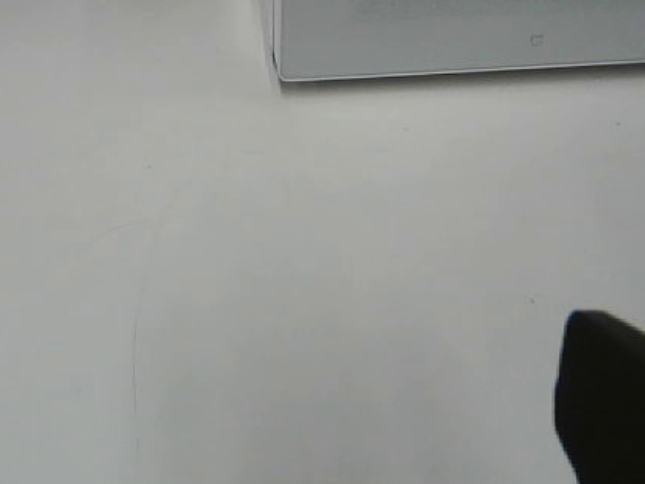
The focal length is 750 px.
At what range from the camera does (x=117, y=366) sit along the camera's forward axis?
38.9cm

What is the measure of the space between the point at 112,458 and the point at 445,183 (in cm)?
25.8

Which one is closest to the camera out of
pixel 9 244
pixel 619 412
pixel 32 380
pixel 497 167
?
pixel 619 412

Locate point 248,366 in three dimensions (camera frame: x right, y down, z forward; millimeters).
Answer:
(-38, 65, 395)

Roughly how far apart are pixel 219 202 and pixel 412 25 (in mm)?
170

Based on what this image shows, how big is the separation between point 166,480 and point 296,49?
279 millimetres

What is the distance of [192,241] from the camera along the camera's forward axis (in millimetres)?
444

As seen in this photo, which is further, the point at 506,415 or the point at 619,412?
the point at 506,415

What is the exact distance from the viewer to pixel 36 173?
470 millimetres

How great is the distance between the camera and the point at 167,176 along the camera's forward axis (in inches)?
18.69

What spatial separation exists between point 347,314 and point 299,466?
89 mm

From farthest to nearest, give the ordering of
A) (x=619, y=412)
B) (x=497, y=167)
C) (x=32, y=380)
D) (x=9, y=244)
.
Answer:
(x=497, y=167) > (x=9, y=244) > (x=32, y=380) > (x=619, y=412)

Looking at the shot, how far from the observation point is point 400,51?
1.661 feet

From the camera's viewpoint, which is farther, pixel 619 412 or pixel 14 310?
pixel 14 310

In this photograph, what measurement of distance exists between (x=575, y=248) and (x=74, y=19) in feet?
1.31

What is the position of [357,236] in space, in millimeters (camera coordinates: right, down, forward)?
(21, -3, 453)

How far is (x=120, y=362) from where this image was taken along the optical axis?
1.281 ft

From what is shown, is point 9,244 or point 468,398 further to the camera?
point 9,244

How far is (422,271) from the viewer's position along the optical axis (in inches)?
17.31

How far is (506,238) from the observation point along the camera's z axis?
0.46m

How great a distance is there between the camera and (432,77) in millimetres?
547

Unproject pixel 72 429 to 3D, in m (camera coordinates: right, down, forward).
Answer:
(-0.122, 0.092, 0.366)

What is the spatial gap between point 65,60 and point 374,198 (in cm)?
25.5
